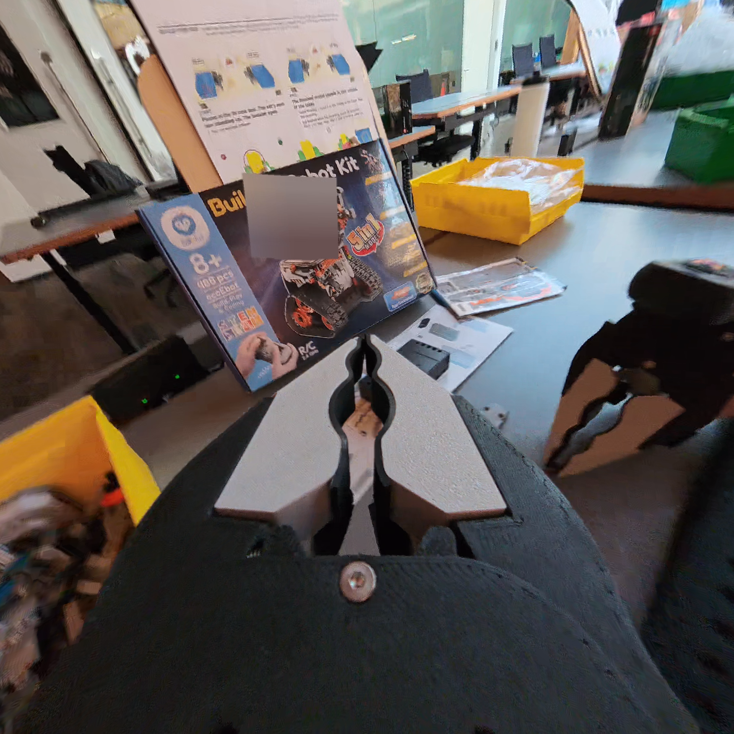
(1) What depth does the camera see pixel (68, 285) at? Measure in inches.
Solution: It's about 57.5 inches away.
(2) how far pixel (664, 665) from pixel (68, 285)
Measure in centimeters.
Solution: roughly 211.4 centimeters
